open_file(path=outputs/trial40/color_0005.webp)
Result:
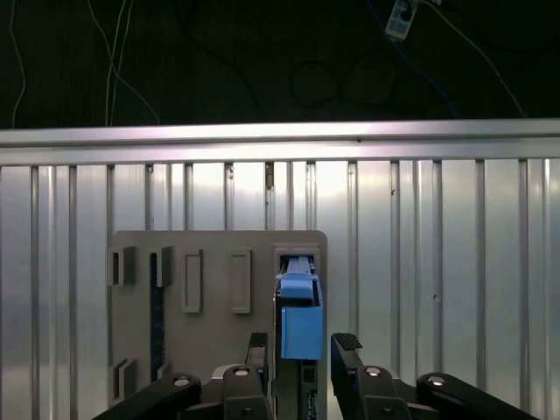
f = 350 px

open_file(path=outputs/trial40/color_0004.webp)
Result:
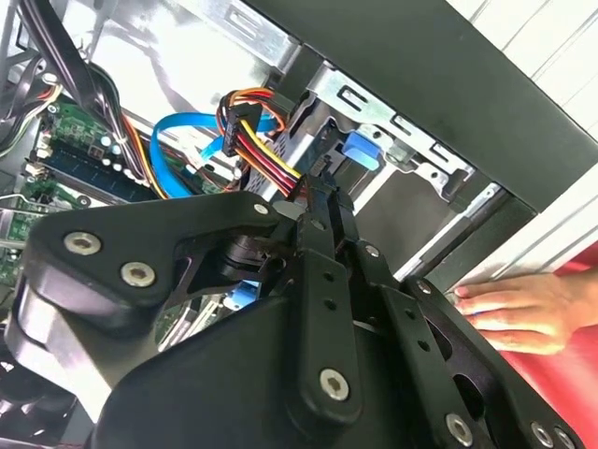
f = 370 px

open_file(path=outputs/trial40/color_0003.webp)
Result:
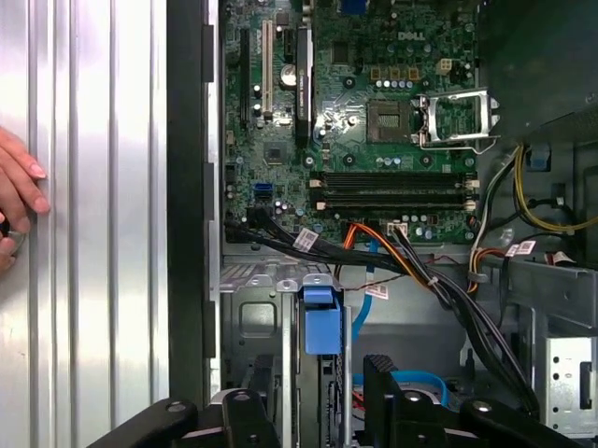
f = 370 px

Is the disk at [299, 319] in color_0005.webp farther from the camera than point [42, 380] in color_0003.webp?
no
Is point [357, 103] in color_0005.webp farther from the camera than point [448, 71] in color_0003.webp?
yes
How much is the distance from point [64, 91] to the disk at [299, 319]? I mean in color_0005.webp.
138.8 cm
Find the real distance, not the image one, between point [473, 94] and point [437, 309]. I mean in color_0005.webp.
105.9 cm
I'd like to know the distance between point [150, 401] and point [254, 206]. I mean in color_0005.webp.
24.8 cm
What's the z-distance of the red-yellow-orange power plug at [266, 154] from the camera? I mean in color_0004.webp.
16.2 cm
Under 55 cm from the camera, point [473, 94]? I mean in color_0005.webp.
no
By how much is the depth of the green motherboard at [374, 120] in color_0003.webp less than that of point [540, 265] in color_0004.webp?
8.0 cm
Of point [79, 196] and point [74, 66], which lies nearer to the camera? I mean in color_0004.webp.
point [74, 66]
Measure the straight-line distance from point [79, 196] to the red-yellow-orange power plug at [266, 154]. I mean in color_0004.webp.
25.3 cm
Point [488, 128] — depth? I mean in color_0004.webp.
14.6 cm
